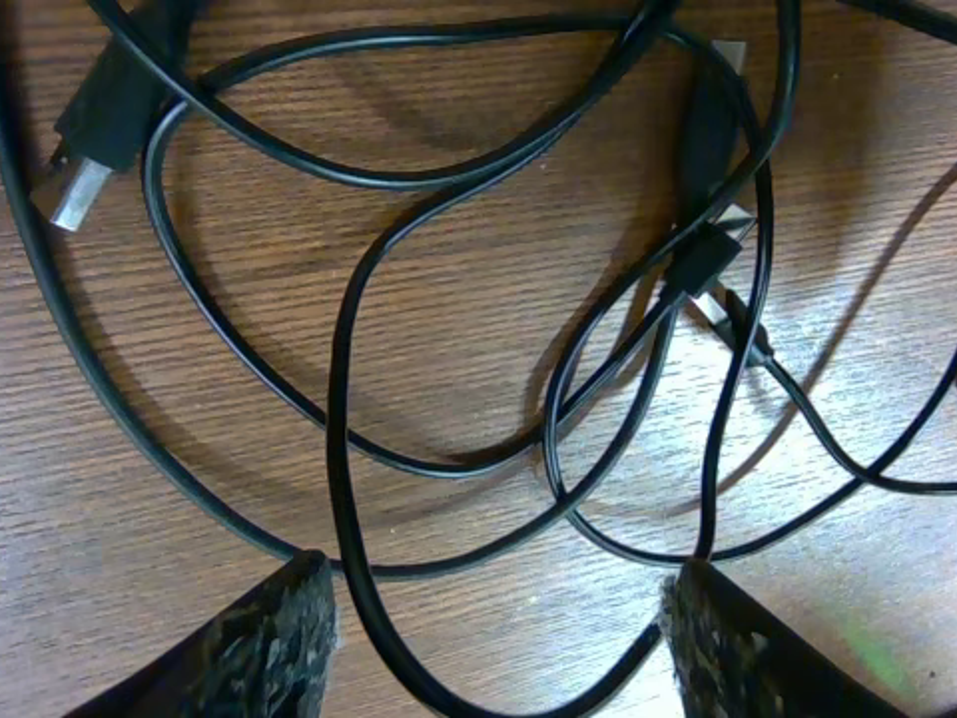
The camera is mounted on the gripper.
The side offset from the fingertips to the plug near column 106, row 118 works out to 7.0 cm left.
In the gripper's forward direction, the gap from the tips to the plug near column 106, row 118 measures 4.7 cm.
For the arm to point straight at the plug near column 106, row 118, its up/down shift in the gripper's own frame is 6.1 cm up.
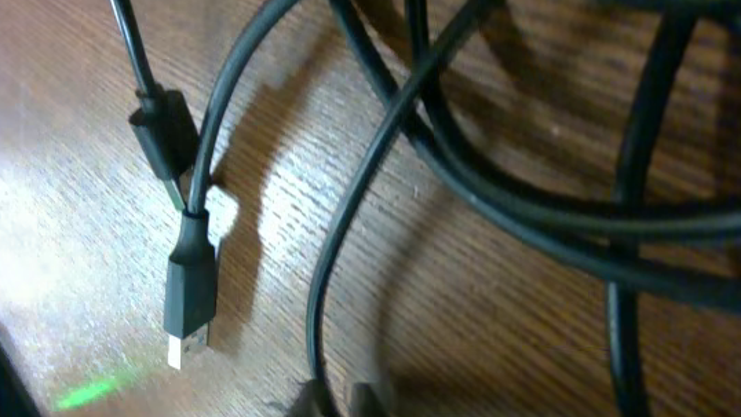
The side offset from the fingertips to the plug near column 190, row 282 works out to 4.0 cm left.
In the gripper's forward direction, the gap from the tips to the plug near column 190, row 282 measures 3.0 cm.
For the arm to point straight at the plug near column 190, row 282, its up/down shift in the gripper's own frame is 1.2 cm up.
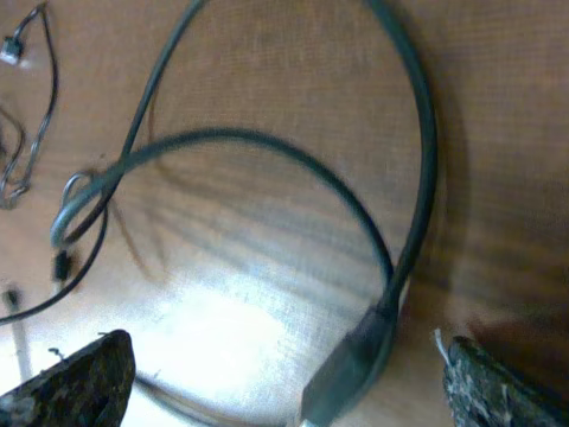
The side offset from the fingertips to the plug near column 347, row 374 works out to 1.7 cm right.
In the gripper's forward direction, the gap from the tips to the plug near column 347, row 374 measures 1.4 cm.
For the arm to point straight at the plug near column 347, row 374, its up/down shift in the gripper's own frame is 2.3 cm down.
